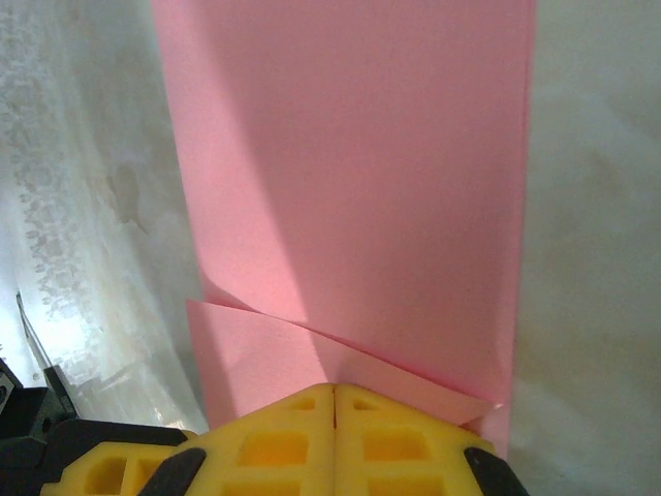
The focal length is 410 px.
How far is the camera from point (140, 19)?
126mm

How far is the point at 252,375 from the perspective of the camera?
120mm

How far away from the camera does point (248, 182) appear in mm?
102

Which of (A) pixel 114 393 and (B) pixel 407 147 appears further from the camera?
(A) pixel 114 393

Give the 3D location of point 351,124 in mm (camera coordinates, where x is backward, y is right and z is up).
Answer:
(-74, 4, 23)

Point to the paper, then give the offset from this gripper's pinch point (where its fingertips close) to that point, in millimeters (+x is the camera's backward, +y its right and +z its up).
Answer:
[351, 176], offset (16, 3, 50)

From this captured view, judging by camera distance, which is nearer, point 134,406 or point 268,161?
point 268,161

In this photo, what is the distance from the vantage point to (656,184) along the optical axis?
0.045 meters

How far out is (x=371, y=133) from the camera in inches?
2.80

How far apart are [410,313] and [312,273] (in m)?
0.027

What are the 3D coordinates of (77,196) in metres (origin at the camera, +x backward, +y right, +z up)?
(-0.230, -0.145, 0.032)

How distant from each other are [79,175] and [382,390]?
0.700 feet

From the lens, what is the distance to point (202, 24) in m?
0.102

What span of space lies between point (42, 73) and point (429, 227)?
0.262 metres

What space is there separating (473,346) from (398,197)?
28mm

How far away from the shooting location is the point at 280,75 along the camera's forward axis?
0.085 meters

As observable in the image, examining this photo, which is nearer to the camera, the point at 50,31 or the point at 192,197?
the point at 192,197

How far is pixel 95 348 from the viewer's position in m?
0.288
